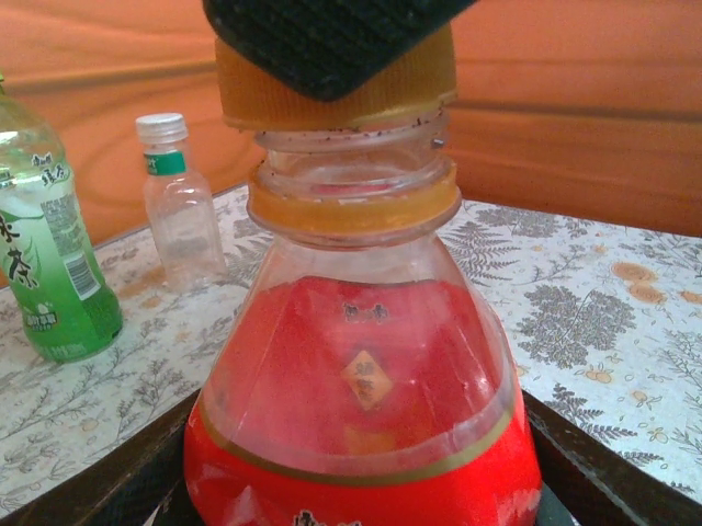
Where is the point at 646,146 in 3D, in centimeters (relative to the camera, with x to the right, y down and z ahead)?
(36.4, -14.3, 52.3)

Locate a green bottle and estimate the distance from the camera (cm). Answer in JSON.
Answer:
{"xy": [49, 274], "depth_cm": 30.1}

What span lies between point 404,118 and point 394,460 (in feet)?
0.163

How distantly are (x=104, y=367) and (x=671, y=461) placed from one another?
0.386 meters

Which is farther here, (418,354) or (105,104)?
(105,104)

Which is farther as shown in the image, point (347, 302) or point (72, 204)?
point (72, 204)

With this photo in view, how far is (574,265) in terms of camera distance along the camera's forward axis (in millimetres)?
446

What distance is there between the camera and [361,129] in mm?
64

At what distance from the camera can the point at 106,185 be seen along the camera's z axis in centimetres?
56.1

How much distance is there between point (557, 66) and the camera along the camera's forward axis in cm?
53.5

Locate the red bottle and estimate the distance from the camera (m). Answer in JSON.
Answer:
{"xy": [362, 438], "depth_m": 0.062}

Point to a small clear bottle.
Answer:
[181,225]

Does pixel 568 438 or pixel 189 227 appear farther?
pixel 189 227

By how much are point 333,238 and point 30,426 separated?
1.040 feet

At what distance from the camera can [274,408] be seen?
6.5 centimetres

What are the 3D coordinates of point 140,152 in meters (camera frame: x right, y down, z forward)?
(-0.292, -0.152, 0.590)

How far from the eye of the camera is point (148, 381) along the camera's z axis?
12.34 inches

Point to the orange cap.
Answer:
(252, 93)

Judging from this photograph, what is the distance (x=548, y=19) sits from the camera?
1.702 feet

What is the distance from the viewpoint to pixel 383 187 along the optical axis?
2.75 inches

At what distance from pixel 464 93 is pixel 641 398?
18.12 inches
